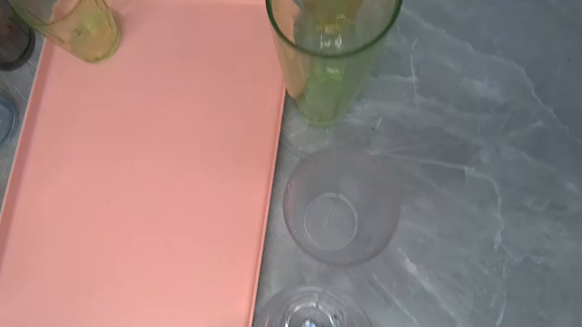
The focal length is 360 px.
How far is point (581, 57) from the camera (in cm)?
33.6
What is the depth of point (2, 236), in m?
0.371
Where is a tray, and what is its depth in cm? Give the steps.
Location: (119, 287)
Endpoints: (14, 162), (268, 204)
Size in the image = sqrt((268 - 14)^2 + (204 - 162)^2) = 257 px
Real size ≈ 27.2 cm
Depth = focal length * real size / size in the image = 360 * 27.2 / 257 = 38.1 cm
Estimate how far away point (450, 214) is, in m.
0.328
